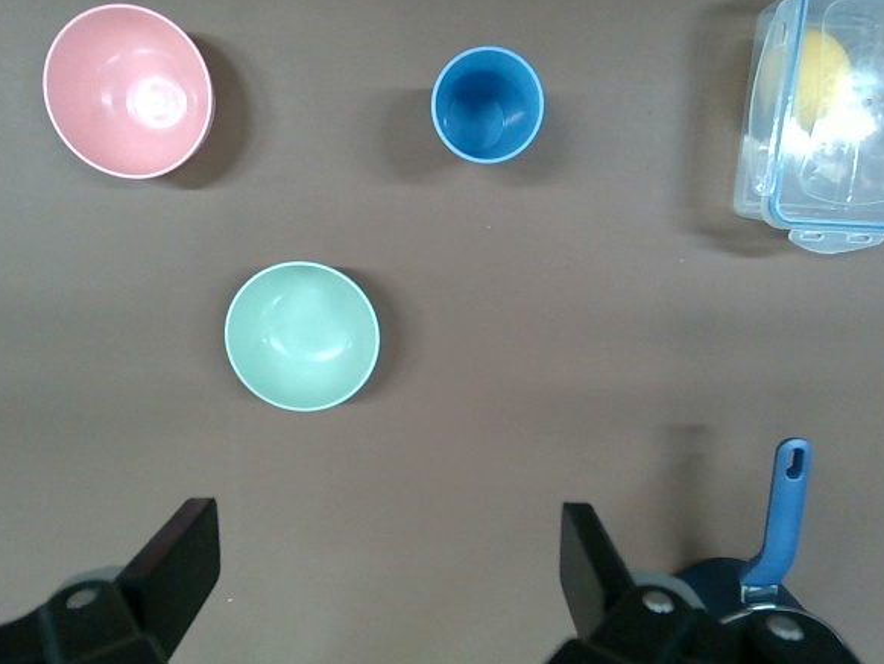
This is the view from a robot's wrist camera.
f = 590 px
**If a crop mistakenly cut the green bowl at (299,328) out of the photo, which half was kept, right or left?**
right

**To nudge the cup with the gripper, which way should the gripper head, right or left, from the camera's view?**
right

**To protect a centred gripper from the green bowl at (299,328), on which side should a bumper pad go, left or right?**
left

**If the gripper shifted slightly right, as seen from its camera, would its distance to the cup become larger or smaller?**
smaller

